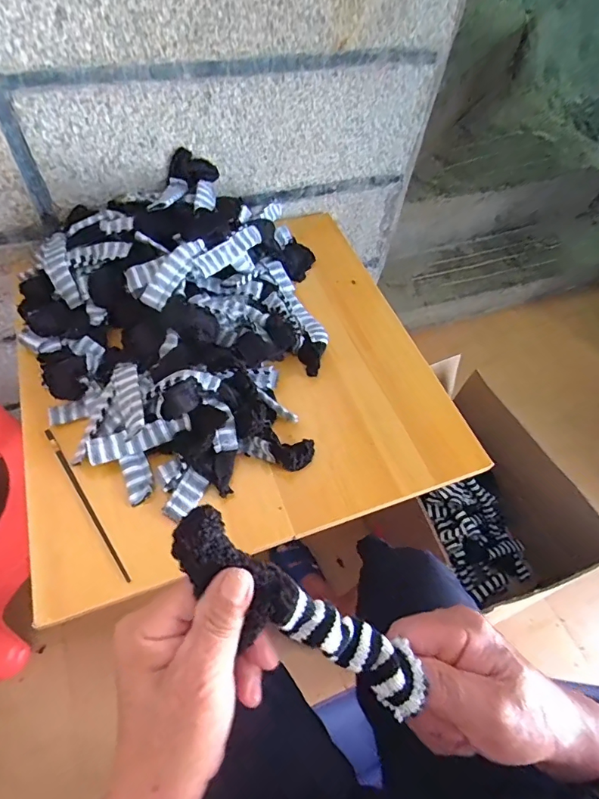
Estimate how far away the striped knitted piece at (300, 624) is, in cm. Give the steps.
Endpoints: (172, 538), (419, 712)
Real size ≈ 16.0 cm
Size in pixels = √((419 - 172)² + (712 - 538)²) = 302 px
Focal length ≈ 450 px
Distance from the camera = focal length × real size / size in pixels = 450 × 16.0 / 302 = 23.8 cm
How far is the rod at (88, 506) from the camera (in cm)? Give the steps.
Endpoints: (46, 430), (130, 583)
Real size ≈ 21.4 cm
Size in pixels = √((130 - 46)² + (583 - 430)²) = 175 px
Distance from the camera = focal length × real size / size in pixels = 450 × 21.4 / 175 = 55.0 cm
